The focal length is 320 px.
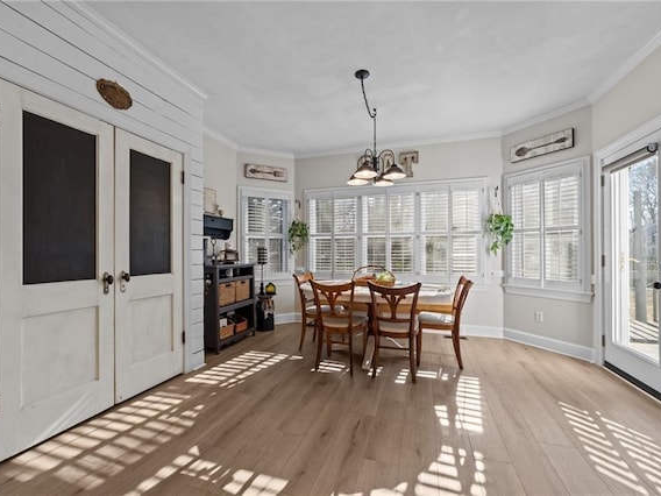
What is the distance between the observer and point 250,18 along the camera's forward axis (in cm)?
225

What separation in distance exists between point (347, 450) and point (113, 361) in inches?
73.4

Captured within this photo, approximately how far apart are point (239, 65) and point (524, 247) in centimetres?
398

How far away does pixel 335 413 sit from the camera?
2.35 meters

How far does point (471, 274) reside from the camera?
454 cm

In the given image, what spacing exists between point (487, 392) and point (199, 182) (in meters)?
3.38

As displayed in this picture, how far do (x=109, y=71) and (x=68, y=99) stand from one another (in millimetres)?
467

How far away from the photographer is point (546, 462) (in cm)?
180

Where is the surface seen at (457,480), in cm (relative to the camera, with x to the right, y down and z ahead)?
(68, 123, 168)

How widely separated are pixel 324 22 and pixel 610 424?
3.50 m

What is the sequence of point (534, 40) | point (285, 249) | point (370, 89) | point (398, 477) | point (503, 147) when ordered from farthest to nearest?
1. point (285, 249)
2. point (503, 147)
3. point (370, 89)
4. point (534, 40)
5. point (398, 477)

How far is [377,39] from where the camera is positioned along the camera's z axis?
248 cm

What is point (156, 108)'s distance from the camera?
2.81 meters

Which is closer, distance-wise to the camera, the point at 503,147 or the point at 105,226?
the point at 105,226

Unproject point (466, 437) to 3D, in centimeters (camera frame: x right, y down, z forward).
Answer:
(89, 124, 207)

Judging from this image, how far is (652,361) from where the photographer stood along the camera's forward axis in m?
2.63

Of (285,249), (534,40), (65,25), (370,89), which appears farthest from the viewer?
(285,249)

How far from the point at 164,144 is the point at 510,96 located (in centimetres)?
358

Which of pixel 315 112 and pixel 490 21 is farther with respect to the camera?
pixel 315 112

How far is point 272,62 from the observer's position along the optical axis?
2788 mm

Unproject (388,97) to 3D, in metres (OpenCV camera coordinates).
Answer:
(0.63, -1.64, 3.44)

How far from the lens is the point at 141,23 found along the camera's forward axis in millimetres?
2310

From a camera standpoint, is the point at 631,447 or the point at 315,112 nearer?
the point at 631,447
